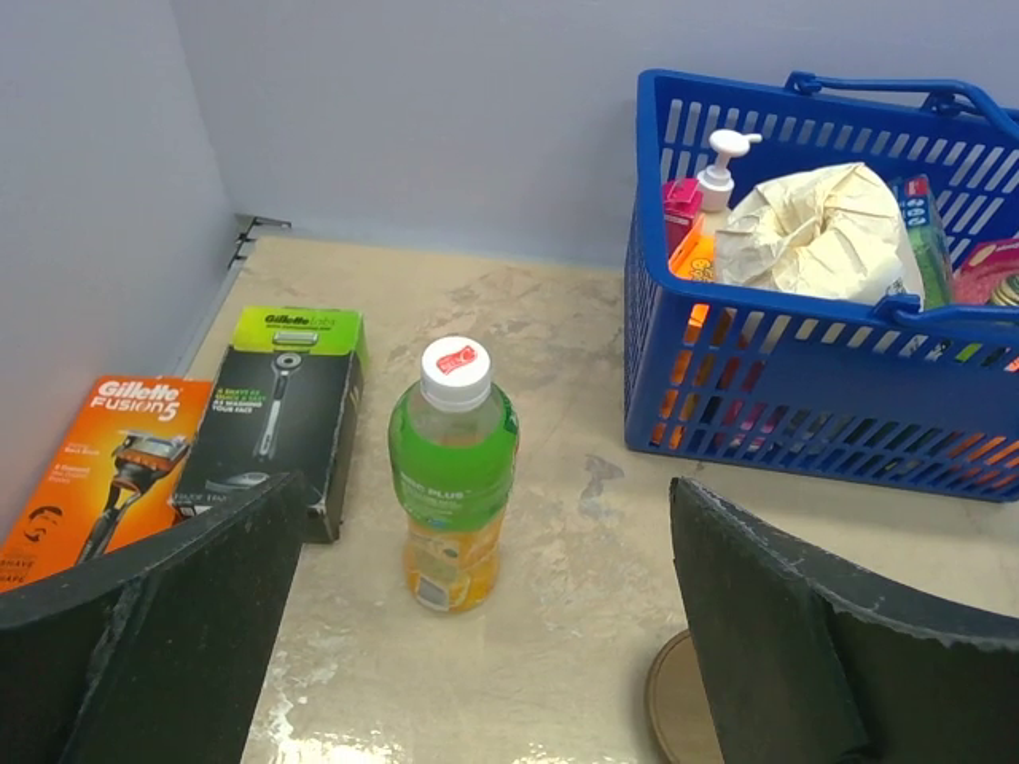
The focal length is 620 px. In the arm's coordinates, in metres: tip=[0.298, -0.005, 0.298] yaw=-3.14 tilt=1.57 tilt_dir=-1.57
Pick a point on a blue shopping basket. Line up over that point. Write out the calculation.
Blue shopping basket: at (796, 417)
Where the gripper would land: (466, 750)
Offset right in the picture: about 0.223 m
Offset up in the picture: about 0.194 m
Picture right, in the arm's axes = (cos(yaw), sin(yaw)) = (cos(-3.14), sin(-3.14)) = (-1.000, -0.002)
Picture up, in the arm's axes = (-sin(yaw), cos(yaw)) = (0.002, -1.000)
Move = offset right * picture right + offset up * picture up = 0.223 * (-1.000, -0.002) + 0.194 * (0.002, -1.000) = (-0.223, -0.194) m
Goal = tip + move = (0.298, -0.005) + (-0.223, -0.194) = (0.075, -0.199) m
Length of the move = sqrt((-0.223)^2 + (-0.194)^2) = 0.296 m
Lined up to begin with (within 0.02 m)? 0.296 >= 0.02, so no
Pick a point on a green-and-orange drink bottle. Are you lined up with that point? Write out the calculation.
Green-and-orange drink bottle: at (452, 478)
Where the gripper would land: (466, 750)
Offset right in the picture: about -0.012 m
Offset up in the picture: about 0.076 m
Picture right, in the arm's axes = (cos(yaw), sin(yaw)) = (cos(-3.14), sin(-3.14)) = (-1.000, -0.002)
Picture up, in the arm's axes = (-sin(yaw), cos(yaw)) = (0.002, -1.000)
Move = offset right * picture right + offset up * picture up = -0.012 * (-1.000, -0.002) + 0.076 * (0.002, -1.000) = (0.012, -0.076) m
Goal = tip + move = (0.298, -0.005) + (0.012, -0.076) = (0.310, -0.081) m
Length of the move = sqrt(0.012^2 + (-0.076)^2) = 0.077 m
Lined up (within 0.02 m)? 0.077 >= 0.02, so no
